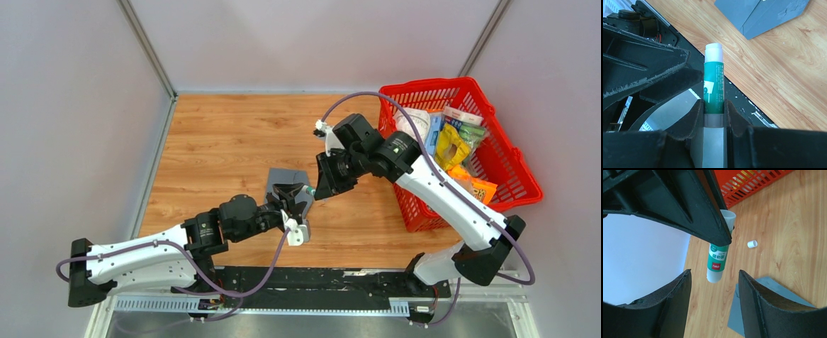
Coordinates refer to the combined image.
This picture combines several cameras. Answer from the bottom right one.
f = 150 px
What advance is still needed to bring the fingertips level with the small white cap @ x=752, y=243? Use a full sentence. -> Ignoring sideways offset, the small white cap @ x=752, y=243 is ahead of the fingertips along the gripper's axis by 21.8cm.
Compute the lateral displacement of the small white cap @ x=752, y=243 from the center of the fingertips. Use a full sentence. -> The TCP must translate sideways to align with the small white cap @ x=752, y=243, by 10.3cm to the right.
